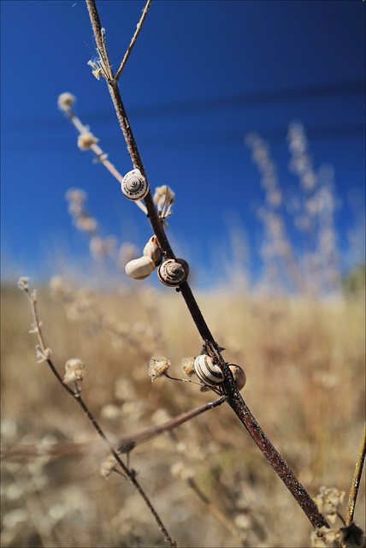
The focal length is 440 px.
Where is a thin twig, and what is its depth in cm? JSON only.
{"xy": [164, 426], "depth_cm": 17.6}
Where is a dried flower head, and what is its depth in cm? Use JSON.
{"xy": [329, 502], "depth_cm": 21.3}
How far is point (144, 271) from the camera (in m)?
0.192
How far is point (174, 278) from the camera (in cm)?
18.5
